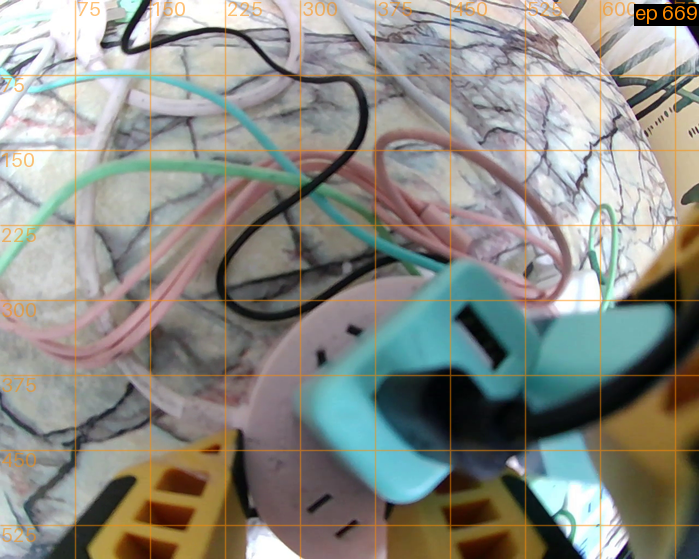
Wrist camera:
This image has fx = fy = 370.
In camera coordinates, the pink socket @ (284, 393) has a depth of 9 cm.
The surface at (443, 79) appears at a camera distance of 18 cm.
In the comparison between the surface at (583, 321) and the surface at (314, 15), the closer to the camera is the surface at (583, 321).
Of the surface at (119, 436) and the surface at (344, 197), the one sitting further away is the surface at (344, 197).
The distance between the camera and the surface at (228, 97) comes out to 14 cm.
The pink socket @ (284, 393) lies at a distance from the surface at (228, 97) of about 12 cm.
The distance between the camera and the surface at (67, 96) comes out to 12 cm.
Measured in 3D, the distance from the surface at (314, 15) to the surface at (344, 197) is 12 cm.
